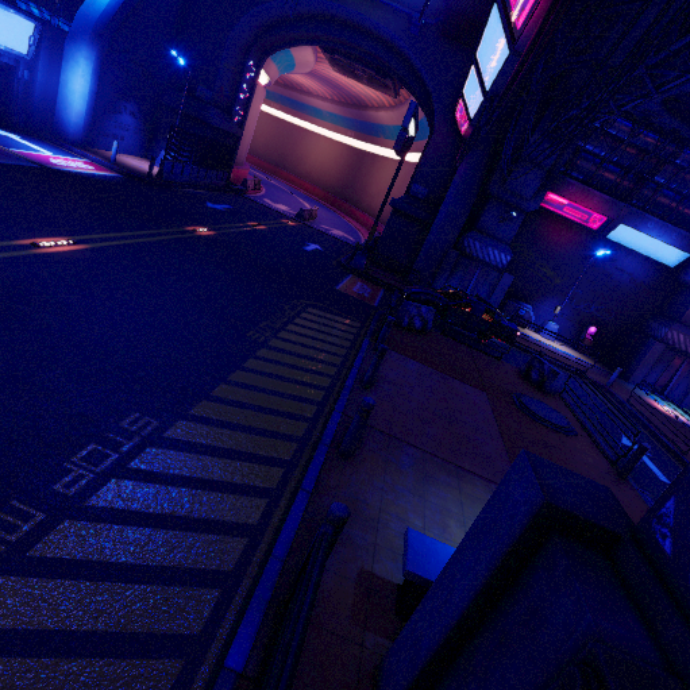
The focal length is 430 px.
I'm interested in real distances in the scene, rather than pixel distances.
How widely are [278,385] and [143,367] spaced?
8.20ft

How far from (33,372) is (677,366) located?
96.9 feet

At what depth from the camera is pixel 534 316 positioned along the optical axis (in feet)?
89.4

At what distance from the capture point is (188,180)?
25.6 meters

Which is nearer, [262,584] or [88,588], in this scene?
[88,588]

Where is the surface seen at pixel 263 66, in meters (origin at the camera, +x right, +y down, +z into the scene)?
(-5.83, -20.15, 31.99)

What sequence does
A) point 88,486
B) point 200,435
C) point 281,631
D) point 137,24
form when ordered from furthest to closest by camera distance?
point 137,24 > point 200,435 > point 88,486 > point 281,631

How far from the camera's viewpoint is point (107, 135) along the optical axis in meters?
24.3

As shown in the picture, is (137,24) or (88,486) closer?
(88,486)

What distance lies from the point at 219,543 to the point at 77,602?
1431mm

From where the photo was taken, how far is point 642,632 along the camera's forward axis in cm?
214

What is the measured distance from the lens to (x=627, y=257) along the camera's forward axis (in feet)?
86.6

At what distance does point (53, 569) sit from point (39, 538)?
1.29ft

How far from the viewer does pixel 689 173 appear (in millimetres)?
22912

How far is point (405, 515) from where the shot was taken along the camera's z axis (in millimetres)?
6330

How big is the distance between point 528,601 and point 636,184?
28.7 metres

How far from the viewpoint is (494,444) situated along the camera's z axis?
9782mm

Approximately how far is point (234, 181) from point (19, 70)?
15802mm

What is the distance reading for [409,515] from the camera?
6.36m

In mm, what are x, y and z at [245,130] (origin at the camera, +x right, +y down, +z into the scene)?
(-7834, -16908, 34730)

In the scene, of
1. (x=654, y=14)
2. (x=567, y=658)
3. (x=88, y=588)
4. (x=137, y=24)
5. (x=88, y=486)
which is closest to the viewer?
(x=567, y=658)

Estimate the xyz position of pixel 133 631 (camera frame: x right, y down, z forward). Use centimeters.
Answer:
(-186, 252, 380)

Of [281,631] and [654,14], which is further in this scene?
[654,14]
